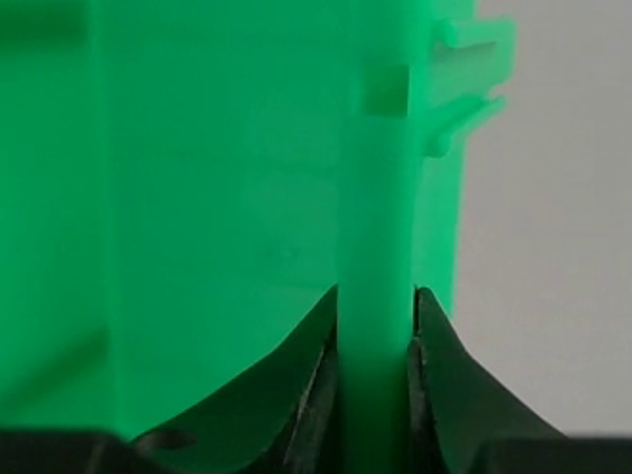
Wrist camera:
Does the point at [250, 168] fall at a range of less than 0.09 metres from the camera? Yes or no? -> No
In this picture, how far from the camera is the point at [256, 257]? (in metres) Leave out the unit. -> 0.214
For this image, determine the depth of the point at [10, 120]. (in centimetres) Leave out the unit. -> 19.2
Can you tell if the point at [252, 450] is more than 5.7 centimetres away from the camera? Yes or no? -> Yes
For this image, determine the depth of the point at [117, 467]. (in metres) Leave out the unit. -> 0.038
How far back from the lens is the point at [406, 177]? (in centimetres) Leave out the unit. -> 10.2
